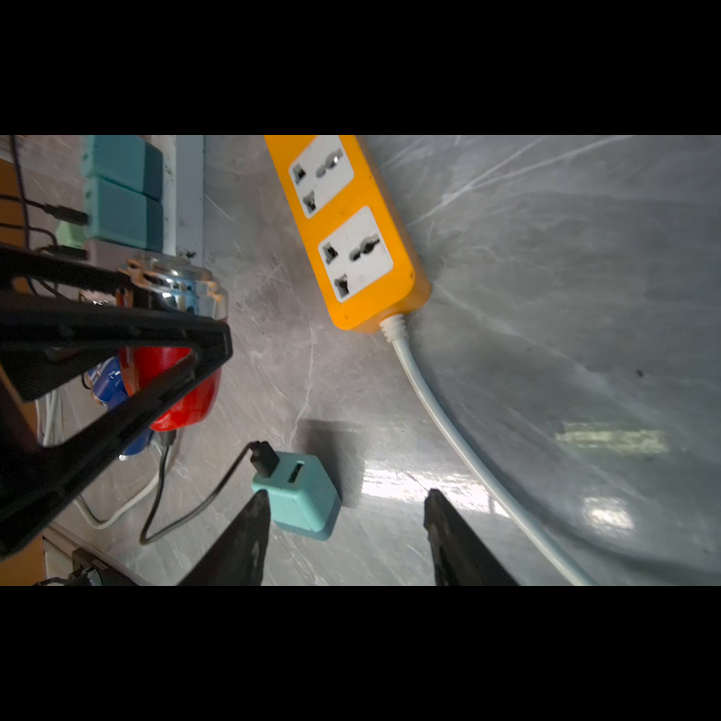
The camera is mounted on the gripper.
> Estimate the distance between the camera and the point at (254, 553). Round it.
Roughly 3 inches
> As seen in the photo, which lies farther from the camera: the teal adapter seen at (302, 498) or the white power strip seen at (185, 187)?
The white power strip
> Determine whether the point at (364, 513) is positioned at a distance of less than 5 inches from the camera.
No
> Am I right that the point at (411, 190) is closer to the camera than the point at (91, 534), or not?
Yes
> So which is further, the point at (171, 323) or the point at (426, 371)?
The point at (426, 371)
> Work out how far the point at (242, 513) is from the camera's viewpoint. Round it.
Roughly 3 inches
